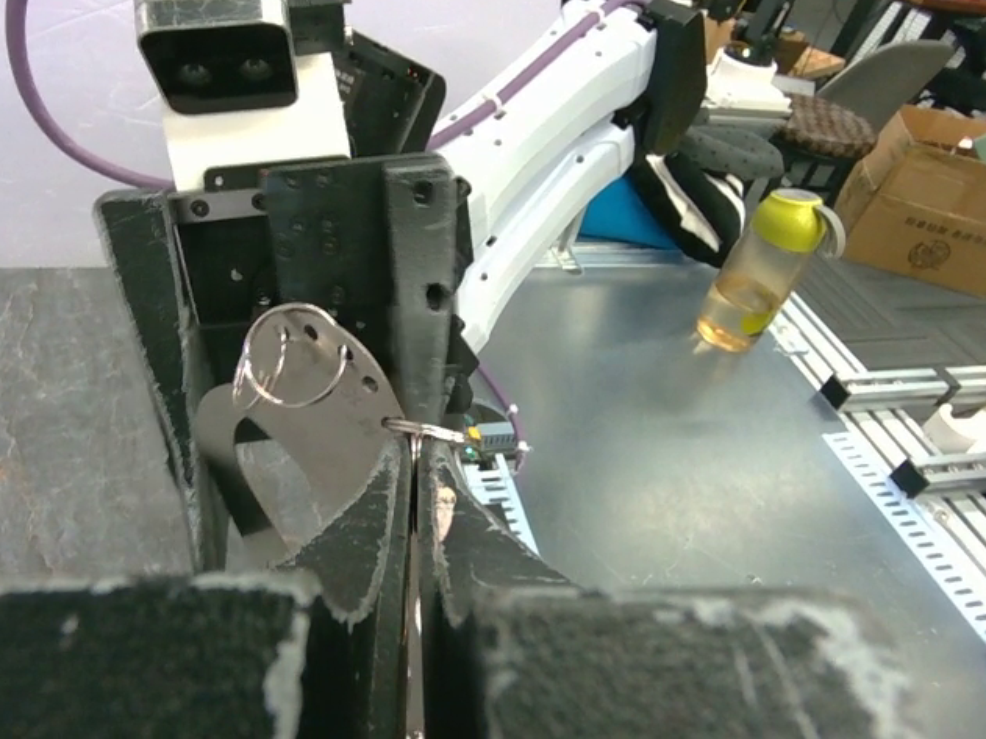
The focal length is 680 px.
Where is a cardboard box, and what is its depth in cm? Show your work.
Location: (949, 216)
Edges: (933, 281), (978, 120)
Size in the image = √((978 − 933)² + (281 − 120)²) = 167 px
True size ≈ 59.0 cm
Depth = focal length × true size ÷ size in the image = 680 × 59.0 ÷ 167 = 240.2 cm
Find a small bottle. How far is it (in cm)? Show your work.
Location: (791, 222)
Edges: (700, 334), (822, 204)
Size in the image = √((822 − 700)² + (334 − 204)²) = 178 px
True size ≈ 17.9 cm
Depth = focal length × true size ÷ size in the image = 680 × 17.9 ÷ 178 = 68.4 cm
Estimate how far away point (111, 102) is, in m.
0.621
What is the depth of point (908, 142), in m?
2.273
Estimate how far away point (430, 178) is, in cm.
21.0
